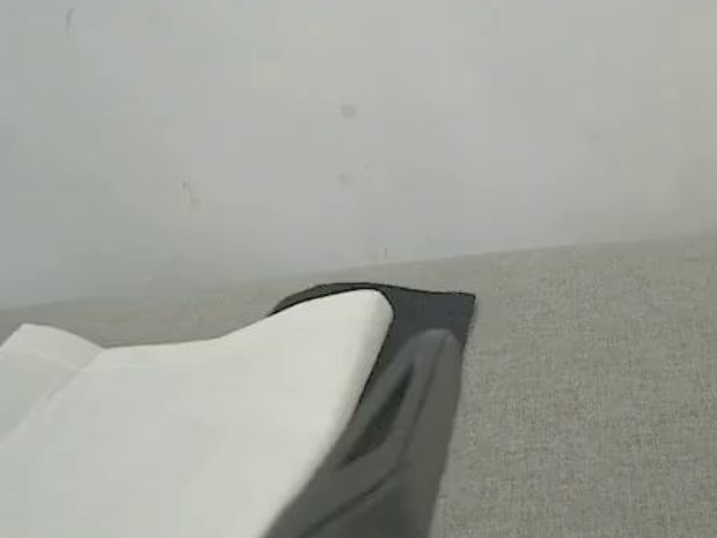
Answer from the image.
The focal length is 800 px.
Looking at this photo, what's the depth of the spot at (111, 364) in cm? 40.4
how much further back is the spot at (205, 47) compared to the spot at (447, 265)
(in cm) 13.4
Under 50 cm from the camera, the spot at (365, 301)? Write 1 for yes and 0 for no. 1
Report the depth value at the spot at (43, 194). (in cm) 63.8
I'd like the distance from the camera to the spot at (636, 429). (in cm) 27.3
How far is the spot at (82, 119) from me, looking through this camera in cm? 59.9
